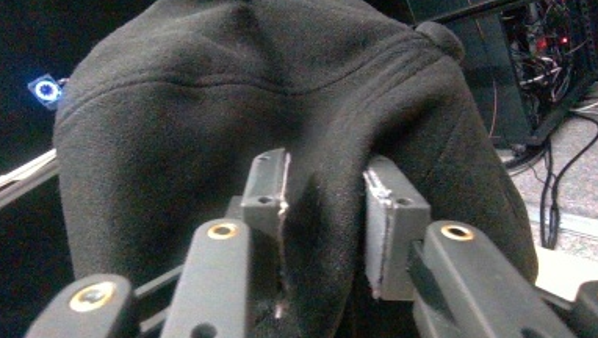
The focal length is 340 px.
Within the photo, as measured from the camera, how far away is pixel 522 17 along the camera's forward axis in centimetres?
161.7

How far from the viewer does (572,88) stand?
65.57 inches

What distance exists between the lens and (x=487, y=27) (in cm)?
135.8

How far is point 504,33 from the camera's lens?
1352 mm

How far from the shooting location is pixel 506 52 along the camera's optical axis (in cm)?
138.0

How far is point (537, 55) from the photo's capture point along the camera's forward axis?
5.342ft

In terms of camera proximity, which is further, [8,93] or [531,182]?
[531,182]

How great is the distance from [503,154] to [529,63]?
430mm

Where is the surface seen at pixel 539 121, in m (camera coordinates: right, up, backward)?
(1.091, 0.218, -1.578)

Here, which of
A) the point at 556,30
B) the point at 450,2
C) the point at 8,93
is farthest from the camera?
the point at 556,30

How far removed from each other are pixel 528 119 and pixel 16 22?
1.90m

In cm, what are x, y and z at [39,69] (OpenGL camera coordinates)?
(-77.7, 29.8, -97.7)

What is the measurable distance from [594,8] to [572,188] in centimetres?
88.7

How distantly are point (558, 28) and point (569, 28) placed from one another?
0.04 meters

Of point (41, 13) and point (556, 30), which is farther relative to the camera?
point (556, 30)

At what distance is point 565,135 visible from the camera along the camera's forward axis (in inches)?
61.22

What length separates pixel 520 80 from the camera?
1.55m

